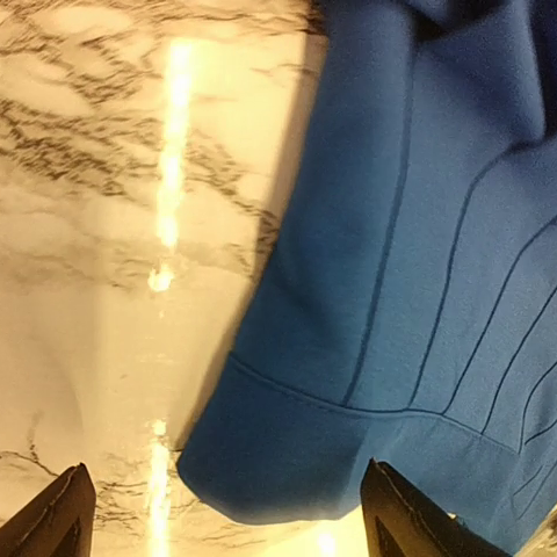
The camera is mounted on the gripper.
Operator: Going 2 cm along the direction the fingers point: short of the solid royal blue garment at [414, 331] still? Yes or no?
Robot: yes
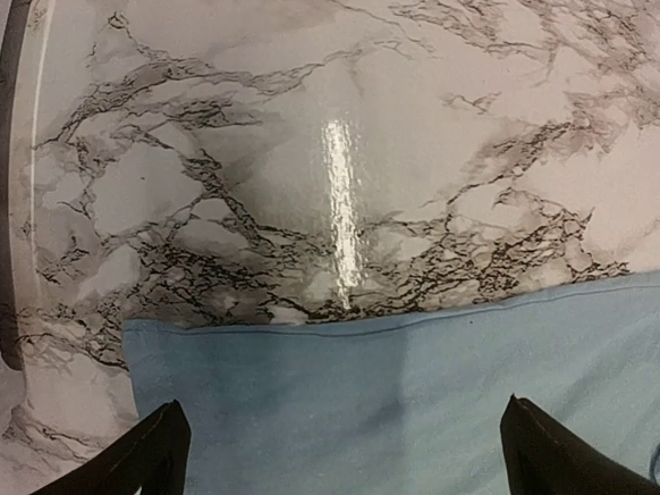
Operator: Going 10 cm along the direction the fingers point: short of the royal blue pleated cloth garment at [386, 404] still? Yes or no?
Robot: no
